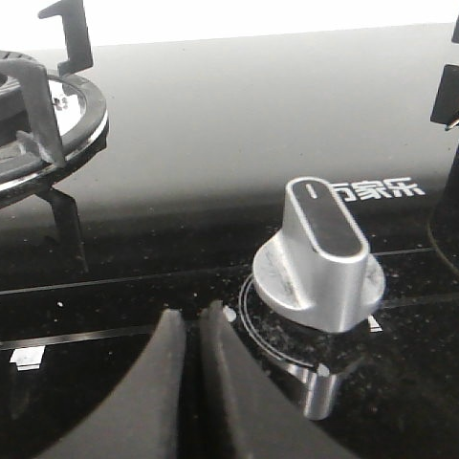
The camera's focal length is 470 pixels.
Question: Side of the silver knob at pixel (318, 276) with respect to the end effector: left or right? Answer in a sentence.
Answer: Aligning the TCP with the silver knob at pixel (318, 276) requires a shift to the right.

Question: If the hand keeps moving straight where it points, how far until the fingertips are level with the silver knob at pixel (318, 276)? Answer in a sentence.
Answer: To be level with the silver knob at pixel (318, 276), the gripper must still advance 0.8 in.

